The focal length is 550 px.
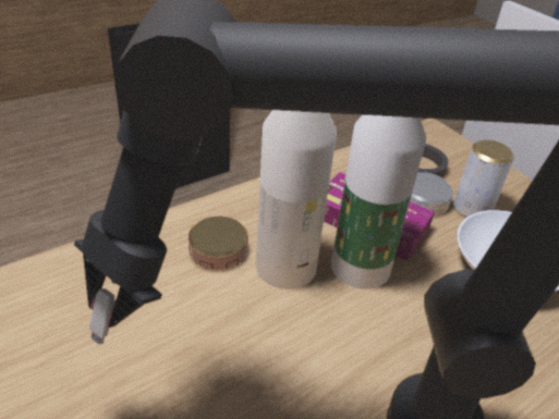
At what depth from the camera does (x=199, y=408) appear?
62.3 centimetres

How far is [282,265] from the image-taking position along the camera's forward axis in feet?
2.411

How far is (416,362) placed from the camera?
0.684 meters

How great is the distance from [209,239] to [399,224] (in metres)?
0.264

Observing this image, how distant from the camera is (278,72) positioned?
366 mm

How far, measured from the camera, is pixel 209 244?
77.3 cm

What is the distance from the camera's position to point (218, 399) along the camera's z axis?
63.2 centimetres

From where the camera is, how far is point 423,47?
345 millimetres

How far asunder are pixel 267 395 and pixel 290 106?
1.259 feet

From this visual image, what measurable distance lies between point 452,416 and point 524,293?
18.1cm

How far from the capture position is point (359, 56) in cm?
35.3

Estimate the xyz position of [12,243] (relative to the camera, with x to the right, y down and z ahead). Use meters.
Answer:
(-0.947, 0.119, 2.007)

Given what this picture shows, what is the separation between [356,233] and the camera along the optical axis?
71.5cm

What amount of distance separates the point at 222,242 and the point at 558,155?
0.493 metres

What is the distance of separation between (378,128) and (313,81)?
0.277 metres

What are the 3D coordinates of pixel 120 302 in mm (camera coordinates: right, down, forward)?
(-135, 79, 478)

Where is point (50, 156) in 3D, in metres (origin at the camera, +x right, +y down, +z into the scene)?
(-0.987, -0.232, 2.422)

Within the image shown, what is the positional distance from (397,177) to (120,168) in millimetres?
343
